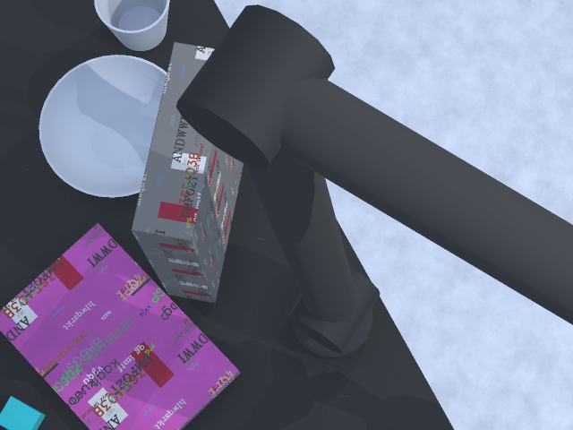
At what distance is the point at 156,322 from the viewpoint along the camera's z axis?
126.9 cm

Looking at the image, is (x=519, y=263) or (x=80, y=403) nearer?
(x=519, y=263)

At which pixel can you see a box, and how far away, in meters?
(185,193), 1.023 meters

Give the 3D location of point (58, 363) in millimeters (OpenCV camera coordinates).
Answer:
(-257, 167, 1258)

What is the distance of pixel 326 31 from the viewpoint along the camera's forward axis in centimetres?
239.7

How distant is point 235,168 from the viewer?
1.262 m

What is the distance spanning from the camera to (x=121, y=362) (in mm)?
1258

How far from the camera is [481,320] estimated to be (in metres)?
2.229

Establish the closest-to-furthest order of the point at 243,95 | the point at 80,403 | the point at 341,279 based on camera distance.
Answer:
the point at 243,95
the point at 341,279
the point at 80,403

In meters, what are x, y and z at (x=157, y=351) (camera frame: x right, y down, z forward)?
(-0.146, 0.154, 1.261)

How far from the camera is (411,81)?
7.758 feet

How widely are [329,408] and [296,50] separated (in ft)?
2.192

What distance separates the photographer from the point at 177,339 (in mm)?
1264

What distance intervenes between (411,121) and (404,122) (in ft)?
0.050

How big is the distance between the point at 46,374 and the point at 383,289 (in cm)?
109.6

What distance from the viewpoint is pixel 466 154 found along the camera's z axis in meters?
2.321

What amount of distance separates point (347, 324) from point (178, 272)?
186 millimetres

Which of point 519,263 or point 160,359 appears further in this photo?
point 160,359
